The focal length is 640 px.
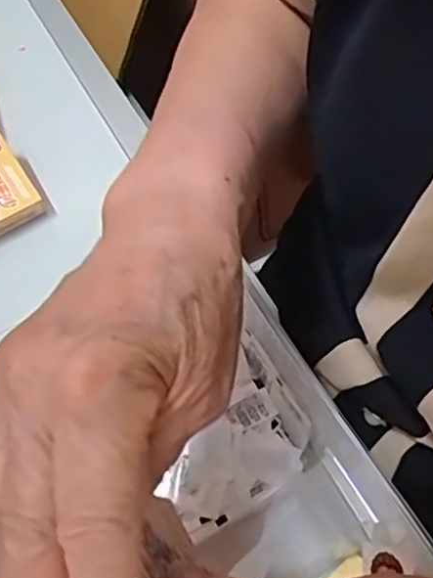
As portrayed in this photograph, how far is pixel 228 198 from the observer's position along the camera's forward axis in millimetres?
240

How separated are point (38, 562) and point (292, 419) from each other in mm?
173

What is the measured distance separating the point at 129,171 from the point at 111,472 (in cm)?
13.1

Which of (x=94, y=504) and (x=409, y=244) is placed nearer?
(x=94, y=504)

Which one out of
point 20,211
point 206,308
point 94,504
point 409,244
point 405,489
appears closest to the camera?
point 94,504

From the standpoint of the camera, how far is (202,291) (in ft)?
0.683

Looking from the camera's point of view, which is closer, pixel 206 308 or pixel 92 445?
pixel 92 445

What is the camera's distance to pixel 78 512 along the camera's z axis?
17.9 cm

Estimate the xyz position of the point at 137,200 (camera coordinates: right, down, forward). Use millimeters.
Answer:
(-29, -33, 242)

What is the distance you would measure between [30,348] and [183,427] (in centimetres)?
5.1

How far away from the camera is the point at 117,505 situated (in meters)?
0.177

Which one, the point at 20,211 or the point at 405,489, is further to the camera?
the point at 20,211

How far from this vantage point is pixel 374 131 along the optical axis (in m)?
0.284

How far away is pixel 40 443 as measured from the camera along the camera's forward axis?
0.620ft

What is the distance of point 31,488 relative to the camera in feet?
0.621

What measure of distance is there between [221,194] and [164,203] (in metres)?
0.021

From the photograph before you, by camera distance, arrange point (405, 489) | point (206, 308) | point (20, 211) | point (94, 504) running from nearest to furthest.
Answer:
1. point (94, 504)
2. point (206, 308)
3. point (405, 489)
4. point (20, 211)

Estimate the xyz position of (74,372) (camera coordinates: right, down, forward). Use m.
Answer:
(-0.038, 0.022, 0.180)

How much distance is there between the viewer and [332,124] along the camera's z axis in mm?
294

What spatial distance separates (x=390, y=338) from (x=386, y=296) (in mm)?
20

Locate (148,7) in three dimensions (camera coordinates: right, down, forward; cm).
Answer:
(-5.5, -23.0, 53.0)

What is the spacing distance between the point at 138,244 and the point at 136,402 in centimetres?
6.0

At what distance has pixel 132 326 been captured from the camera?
0.191 meters
